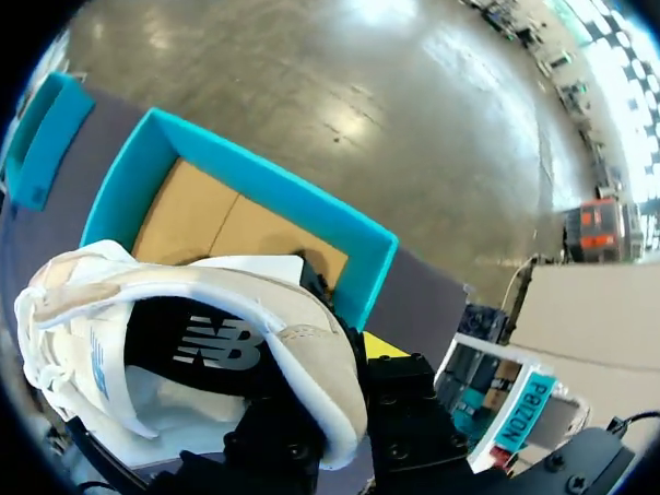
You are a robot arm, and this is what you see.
Measured from the camera, the farther of pixel (179, 130) and pixel (239, 144) is pixel (239, 144).
Pixel (231, 186) lies at roughly 33 centimeters from the camera.
Pixel (177, 195) has a depth from the camera of 32 centimeters.
The z-distance from the camera to pixel (460, 423) is 84 centimeters.
The camera depth at pixel (401, 330) is 42 centimeters.
